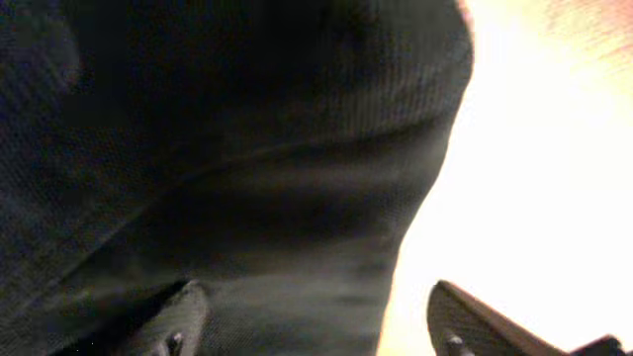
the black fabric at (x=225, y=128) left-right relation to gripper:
left
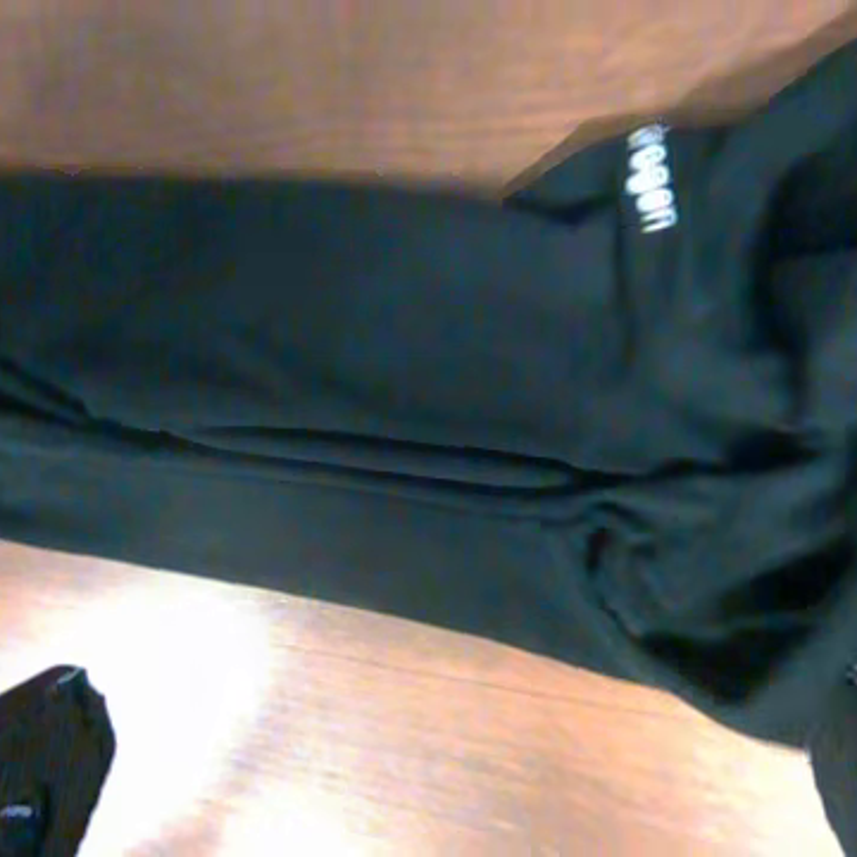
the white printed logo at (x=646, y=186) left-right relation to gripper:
right
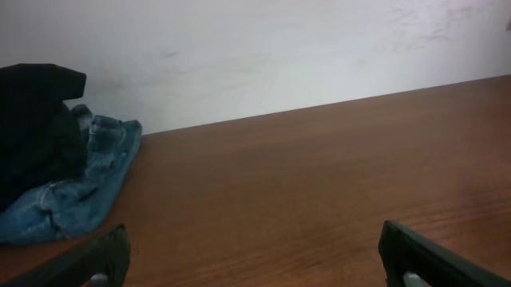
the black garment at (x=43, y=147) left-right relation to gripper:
left
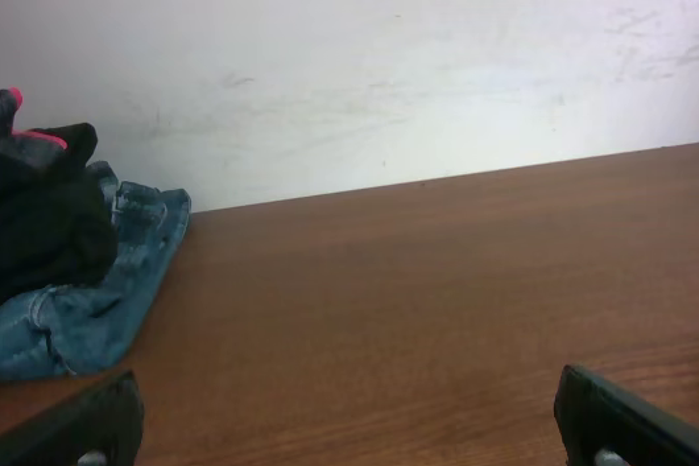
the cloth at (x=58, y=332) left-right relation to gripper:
left
